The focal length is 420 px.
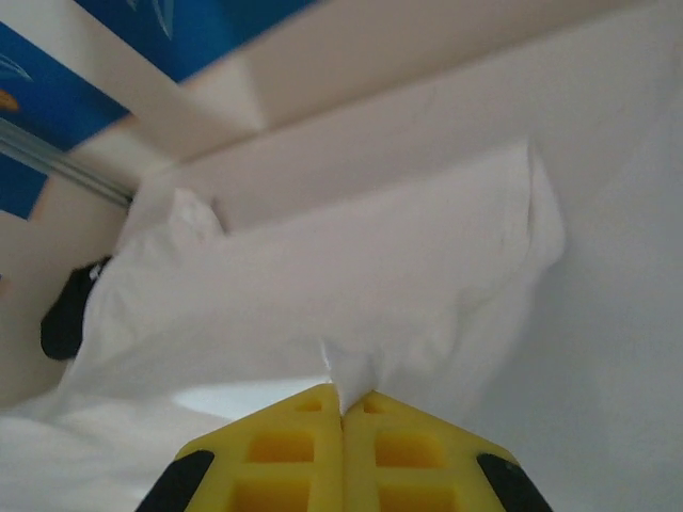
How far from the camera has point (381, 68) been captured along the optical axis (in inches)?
19.77

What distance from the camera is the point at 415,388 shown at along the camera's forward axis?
0.344 meters

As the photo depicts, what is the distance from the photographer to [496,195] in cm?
37.2

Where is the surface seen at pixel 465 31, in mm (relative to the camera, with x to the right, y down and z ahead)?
(134, -238, 440)

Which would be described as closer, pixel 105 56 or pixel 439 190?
pixel 439 190

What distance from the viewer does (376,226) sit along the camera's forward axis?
17.31 inches

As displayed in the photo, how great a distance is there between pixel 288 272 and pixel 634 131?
0.353 meters

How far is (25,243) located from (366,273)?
0.693 metres

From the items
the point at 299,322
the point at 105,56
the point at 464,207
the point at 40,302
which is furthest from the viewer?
the point at 40,302

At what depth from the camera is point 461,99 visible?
0.440 meters

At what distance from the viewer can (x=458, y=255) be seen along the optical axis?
0.370 m

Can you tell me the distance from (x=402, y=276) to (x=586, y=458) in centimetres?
19.7

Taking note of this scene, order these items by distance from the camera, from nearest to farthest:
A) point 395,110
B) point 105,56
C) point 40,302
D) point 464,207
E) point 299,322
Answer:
point 464,207 → point 299,322 → point 395,110 → point 105,56 → point 40,302

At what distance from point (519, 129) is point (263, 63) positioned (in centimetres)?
32.4

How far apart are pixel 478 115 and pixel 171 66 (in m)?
0.405

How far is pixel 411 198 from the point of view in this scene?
1.401 ft

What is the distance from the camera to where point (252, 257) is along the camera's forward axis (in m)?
0.541

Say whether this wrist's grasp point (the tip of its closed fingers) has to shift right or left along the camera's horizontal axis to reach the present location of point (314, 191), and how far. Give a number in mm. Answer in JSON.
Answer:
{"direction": "left", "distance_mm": 33}

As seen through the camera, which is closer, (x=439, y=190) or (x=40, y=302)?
(x=439, y=190)

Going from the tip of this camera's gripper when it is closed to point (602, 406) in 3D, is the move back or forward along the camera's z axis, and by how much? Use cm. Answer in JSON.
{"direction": "forward", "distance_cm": 17.3}

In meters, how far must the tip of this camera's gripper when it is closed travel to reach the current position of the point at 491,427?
0.249

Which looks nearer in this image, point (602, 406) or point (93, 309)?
point (602, 406)

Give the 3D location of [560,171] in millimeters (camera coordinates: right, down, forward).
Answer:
(184, -71, 346)

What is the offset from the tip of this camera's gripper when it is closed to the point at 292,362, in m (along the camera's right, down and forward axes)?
(-0.049, 0.075, 0.334)

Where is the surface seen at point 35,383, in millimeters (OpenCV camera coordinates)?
(-542, 227, 741)

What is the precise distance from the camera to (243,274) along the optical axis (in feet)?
1.764

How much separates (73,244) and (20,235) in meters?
0.087
